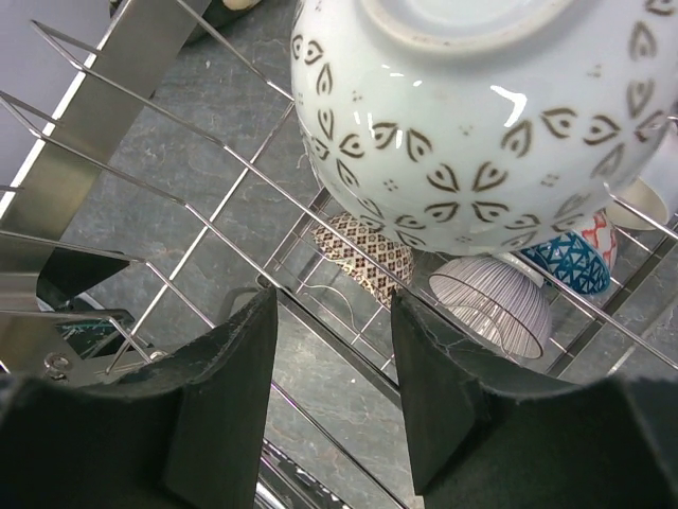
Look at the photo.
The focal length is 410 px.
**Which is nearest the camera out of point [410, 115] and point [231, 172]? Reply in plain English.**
Point [410, 115] is closer.

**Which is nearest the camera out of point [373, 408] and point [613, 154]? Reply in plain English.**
Point [613, 154] is closer.

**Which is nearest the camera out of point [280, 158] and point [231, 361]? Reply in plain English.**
Point [231, 361] is closer.

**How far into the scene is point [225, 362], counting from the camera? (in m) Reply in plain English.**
That's 0.084 m.

